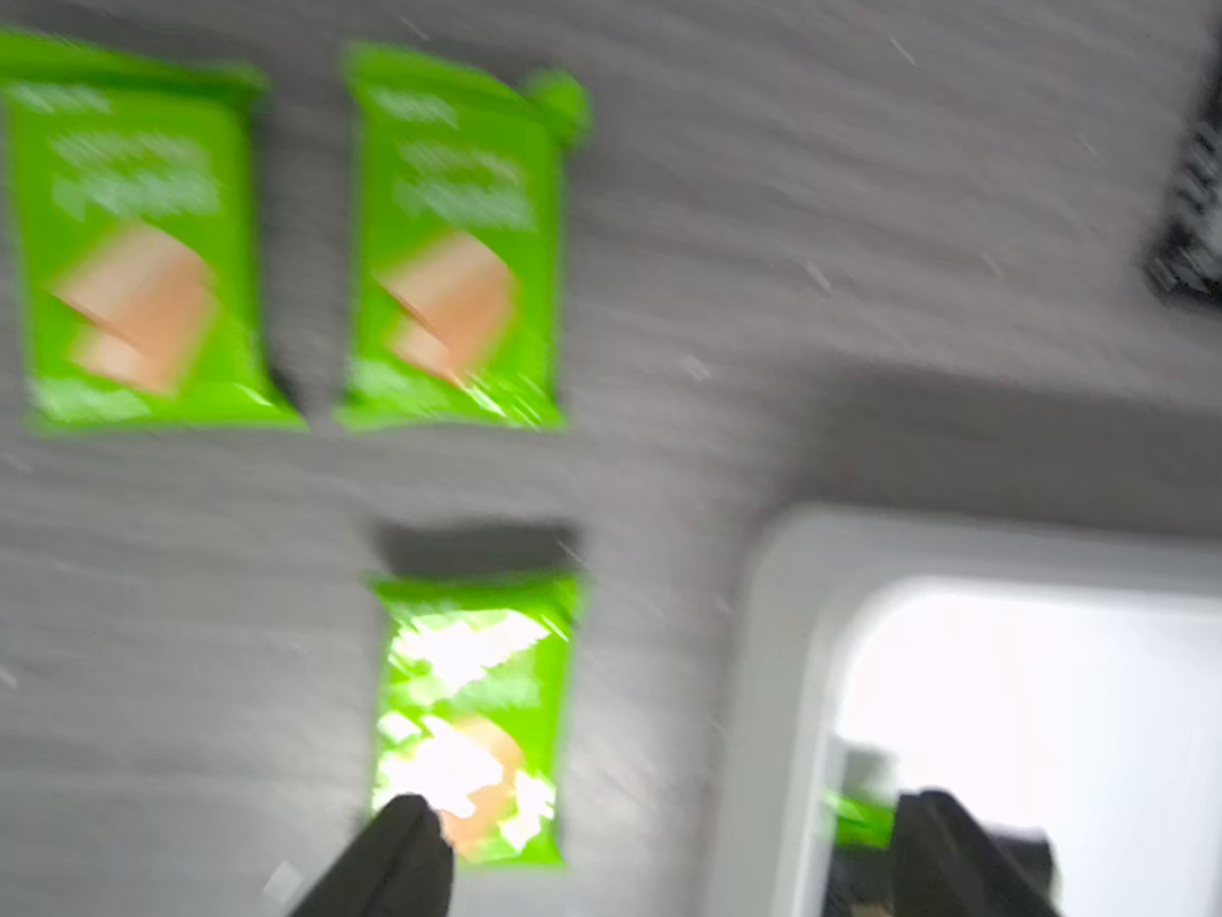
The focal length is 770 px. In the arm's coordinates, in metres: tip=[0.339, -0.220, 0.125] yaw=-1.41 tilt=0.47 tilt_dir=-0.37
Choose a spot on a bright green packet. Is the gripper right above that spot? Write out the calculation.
Bright green packet: pixel (479, 648)
Going straight down, the gripper lands at: (543, 603)
Gap right in the image ~ -0.016 m
Gap up in the image ~ -0.010 m
Image right, in the arm's axes = (cos(yaw), sin(yaw)) = (cos(-1.41), sin(-1.41)) = (0.160, -0.987)
Image up, in the arm's axes = (-sin(yaw), cos(yaw)) = (0.987, 0.160)
Move = gap right * image right + gap up * image up = -0.016 * (0.160, -0.987) + (-0.010) * (0.987, 0.160) = (-0.012, 0.014) m
Goal = tip + move = (0.339, -0.220) + (-0.012, 0.014) = (0.327, -0.206) m
Length of the move = sqrt((-0.012)**2 + 0.014**2) = 0.018 m
Lined up (within 0.02 m)? 0.018 < 0.02, so yes
